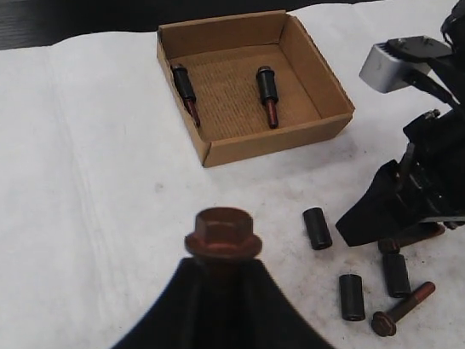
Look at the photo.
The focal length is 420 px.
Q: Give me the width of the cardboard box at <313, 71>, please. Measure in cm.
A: Maybe 17 centimetres.
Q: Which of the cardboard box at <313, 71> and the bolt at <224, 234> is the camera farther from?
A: The cardboard box is further.
